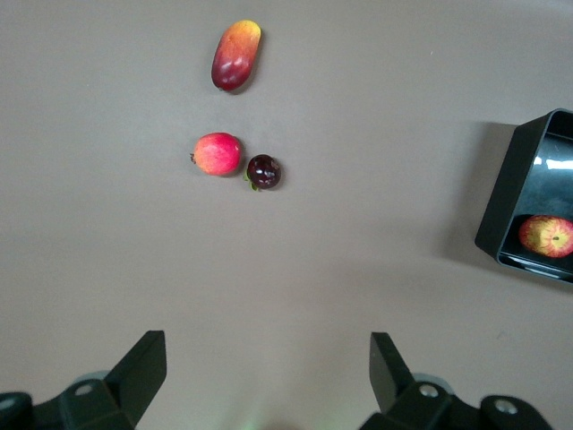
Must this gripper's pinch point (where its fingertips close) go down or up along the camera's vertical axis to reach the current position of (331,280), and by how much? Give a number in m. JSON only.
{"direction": "down", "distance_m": 0.055}

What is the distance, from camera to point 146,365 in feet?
0.429

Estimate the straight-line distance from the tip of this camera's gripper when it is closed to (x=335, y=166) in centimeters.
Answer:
50.1

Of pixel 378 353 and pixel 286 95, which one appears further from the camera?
pixel 286 95

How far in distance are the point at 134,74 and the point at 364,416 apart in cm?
79.6

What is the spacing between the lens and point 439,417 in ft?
0.306

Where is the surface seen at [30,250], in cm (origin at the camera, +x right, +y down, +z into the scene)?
(-53.1, 6.5, 70.6)

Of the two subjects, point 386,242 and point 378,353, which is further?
point 386,242

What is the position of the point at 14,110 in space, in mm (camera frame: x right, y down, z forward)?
(-534, -210, 669)

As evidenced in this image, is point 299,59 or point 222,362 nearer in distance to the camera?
point 299,59

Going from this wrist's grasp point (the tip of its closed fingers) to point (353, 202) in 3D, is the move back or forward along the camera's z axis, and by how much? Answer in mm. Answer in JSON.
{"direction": "forward", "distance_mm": 472}

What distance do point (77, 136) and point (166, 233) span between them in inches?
9.93

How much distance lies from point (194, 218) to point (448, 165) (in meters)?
0.477

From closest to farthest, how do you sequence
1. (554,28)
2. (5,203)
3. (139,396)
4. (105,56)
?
(139,396) → (554,28) → (105,56) → (5,203)

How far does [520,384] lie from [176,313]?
68.0cm

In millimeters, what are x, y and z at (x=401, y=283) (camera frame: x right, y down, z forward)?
(210, 121, 649)

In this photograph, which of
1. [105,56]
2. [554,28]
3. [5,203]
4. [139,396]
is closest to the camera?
[139,396]

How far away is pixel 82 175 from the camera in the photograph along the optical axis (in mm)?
674

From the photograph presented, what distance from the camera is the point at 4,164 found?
0.686 metres

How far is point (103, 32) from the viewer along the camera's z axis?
0.633m

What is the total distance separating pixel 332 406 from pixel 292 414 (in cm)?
8.5

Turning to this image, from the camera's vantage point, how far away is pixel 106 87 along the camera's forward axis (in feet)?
2.122

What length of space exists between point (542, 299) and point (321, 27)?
63.1 cm

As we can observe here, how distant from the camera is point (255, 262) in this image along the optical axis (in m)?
0.668

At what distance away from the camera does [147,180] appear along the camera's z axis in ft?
2.180

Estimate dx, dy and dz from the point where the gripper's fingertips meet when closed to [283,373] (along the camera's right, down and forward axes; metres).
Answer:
(-0.002, 0.247, 0.530)

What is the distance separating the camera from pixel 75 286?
0.708 m
